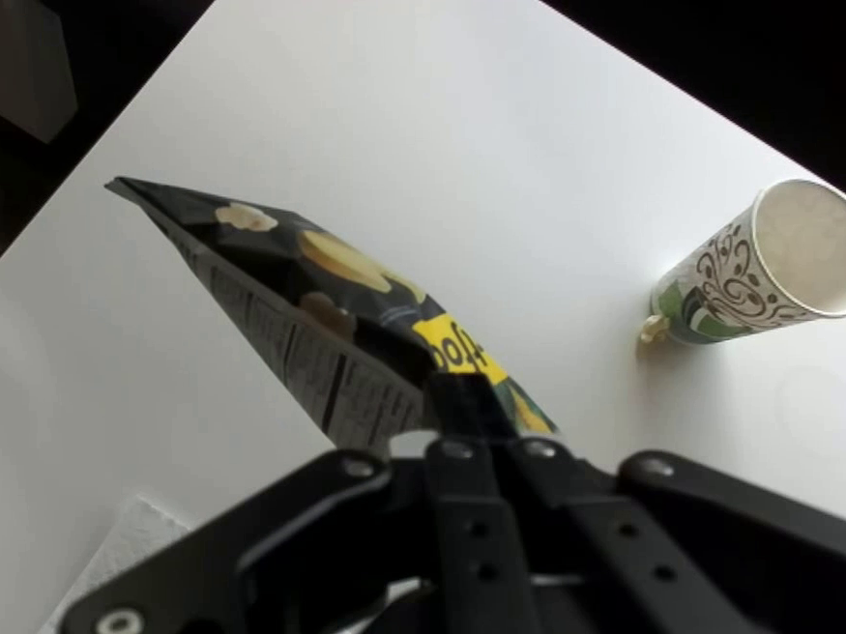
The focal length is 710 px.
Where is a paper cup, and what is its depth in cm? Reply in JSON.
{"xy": [783, 269], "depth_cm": 45.1}
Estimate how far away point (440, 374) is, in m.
0.169
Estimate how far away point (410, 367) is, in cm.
17.4
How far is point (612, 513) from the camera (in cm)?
10.1
